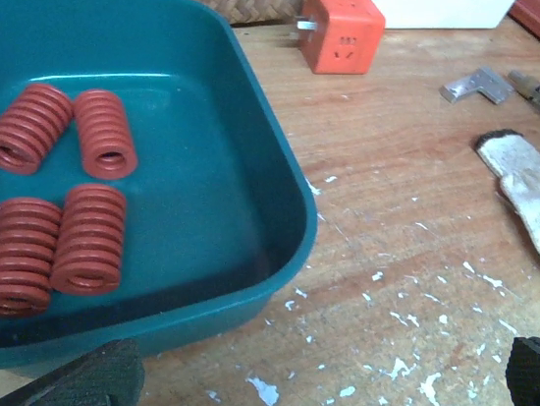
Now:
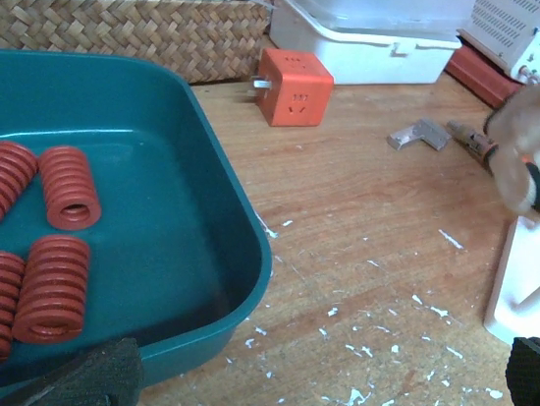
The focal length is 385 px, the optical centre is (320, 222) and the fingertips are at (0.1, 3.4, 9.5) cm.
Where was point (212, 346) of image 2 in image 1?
[251, 309]
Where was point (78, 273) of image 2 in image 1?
[113, 225]
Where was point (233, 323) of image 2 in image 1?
[274, 288]
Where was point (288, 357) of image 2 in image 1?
[329, 322]
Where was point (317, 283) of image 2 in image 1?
[361, 245]
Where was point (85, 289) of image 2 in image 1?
[121, 241]
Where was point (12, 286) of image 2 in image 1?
[49, 236]
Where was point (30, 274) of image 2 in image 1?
[67, 224]
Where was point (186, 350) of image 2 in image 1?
[221, 314]
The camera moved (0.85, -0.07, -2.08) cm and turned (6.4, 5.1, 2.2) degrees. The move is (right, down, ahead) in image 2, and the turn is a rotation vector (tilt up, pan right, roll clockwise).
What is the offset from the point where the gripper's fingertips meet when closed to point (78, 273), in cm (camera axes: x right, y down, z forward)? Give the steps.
Match in image 1: (113, 225)
Lens distortion: small, but the point shifts too little to triangulate reliably
Estimated depth ≈ 20.6 cm
Right of the camera ≈ -13.2 cm
Down from the camera ≈ 2.8 cm
Offset = (right, down, depth) - fingertips = (-13.2, 2.8, 20.6) - (0.1, 3.4, 9.5) = (-13.3, -0.6, 11.1) cm
Between the fingers? no
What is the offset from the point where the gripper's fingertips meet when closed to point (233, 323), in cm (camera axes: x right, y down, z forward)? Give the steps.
Match in image 1: (274, 288)
Lens distortion: small, but the point shifts too little to triangulate reliably
Estimated depth ≈ 17.0 cm
Right of the camera = (x - centre x) × depth / focal length = (233 - 320) × 17.0 / 385 = -3.8 cm
Down from the camera = (y - centre y) × depth / focal length = (323 - 222) × 17.0 / 385 = 4.5 cm
Offset = (right, down, depth) - fingertips = (-3.8, 4.5, 17.0) - (0.1, 3.4, 9.5) = (-3.9, 1.1, 7.5) cm
Between the fingers? no
